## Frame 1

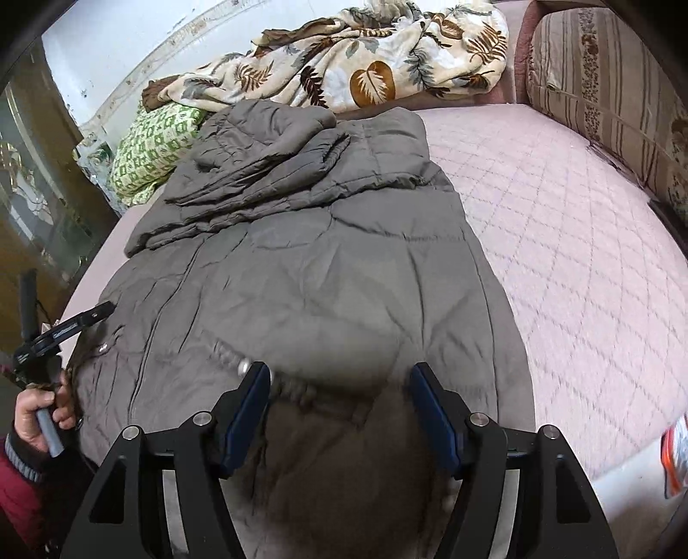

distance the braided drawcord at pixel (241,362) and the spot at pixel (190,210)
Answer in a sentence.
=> A straight line from the braided drawcord at pixel (241,362) to the spot at pixel (190,210) would be 23.0 cm long.
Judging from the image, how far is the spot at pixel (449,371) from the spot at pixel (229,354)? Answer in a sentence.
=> The actual distance between the spot at pixel (449,371) and the spot at pixel (229,354) is close to 12.4 cm.
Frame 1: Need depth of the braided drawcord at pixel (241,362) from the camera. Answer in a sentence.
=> The z-distance from the camera to the braided drawcord at pixel (241,362) is 14.4 cm.
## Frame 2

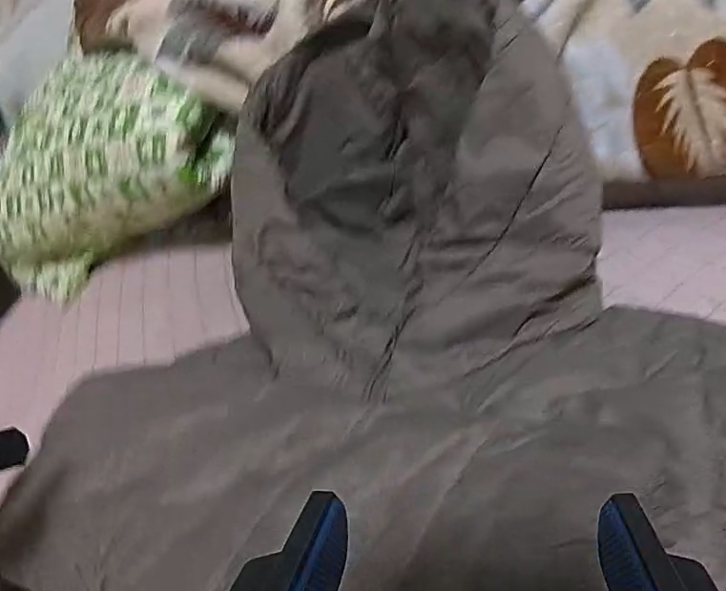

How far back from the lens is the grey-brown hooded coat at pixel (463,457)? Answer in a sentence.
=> The grey-brown hooded coat at pixel (463,457) appears at a camera distance of 21.1 cm.
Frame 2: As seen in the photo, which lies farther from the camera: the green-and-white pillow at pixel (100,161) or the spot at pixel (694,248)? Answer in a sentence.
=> As for the green-and-white pillow at pixel (100,161) and the spot at pixel (694,248), the farther away is the green-and-white pillow at pixel (100,161).
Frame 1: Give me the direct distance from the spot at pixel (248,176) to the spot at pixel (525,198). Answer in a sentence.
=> The 3D distance between the spot at pixel (248,176) and the spot at pixel (525,198) comes to 28.8 cm.
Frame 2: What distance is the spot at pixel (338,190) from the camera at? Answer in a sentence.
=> Seen from the camera, the spot at pixel (338,190) lies at a depth of 44.9 cm.
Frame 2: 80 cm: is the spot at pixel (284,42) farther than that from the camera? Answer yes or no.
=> no
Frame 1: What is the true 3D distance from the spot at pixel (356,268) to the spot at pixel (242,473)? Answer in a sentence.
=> The spot at pixel (356,268) and the spot at pixel (242,473) sit about 13.9 cm from each other.
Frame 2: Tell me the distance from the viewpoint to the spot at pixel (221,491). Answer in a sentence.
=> The spot at pixel (221,491) is at a depth of 24.9 cm.
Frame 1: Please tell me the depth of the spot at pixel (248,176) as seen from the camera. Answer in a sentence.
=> As far as I can tell, the spot at pixel (248,176) is 24.7 cm from the camera.
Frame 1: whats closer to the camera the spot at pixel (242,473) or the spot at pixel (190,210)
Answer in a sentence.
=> Between the spot at pixel (242,473) and the spot at pixel (190,210), the one that comes first in depth is the spot at pixel (242,473).
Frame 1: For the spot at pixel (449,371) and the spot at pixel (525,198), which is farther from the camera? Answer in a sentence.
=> Ranking the spot at pixel (449,371) and the spot at pixel (525,198) by depth, the farther comes out as the spot at pixel (525,198).
